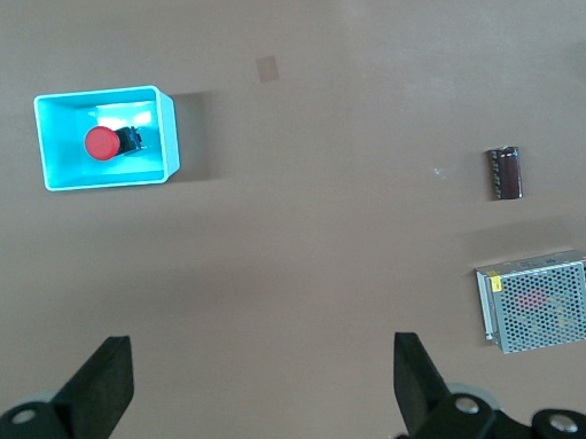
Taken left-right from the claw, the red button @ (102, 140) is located 201 millimetres to the left.
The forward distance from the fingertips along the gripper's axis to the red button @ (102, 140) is 331 millimetres.
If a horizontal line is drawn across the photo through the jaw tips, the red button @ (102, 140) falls above it.
